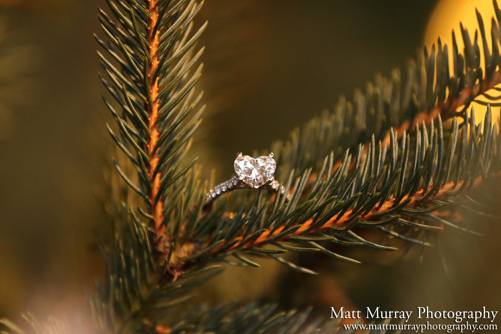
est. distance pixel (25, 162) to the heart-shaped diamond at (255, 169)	7.0 centimeters
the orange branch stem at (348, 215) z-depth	7.3 centimeters
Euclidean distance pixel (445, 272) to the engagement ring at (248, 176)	4.6 centimeters
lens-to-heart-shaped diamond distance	8.4 centimeters
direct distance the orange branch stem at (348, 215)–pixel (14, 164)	9.2 centimeters
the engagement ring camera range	8.5 centimeters
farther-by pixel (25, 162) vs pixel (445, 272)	2.8 centimeters
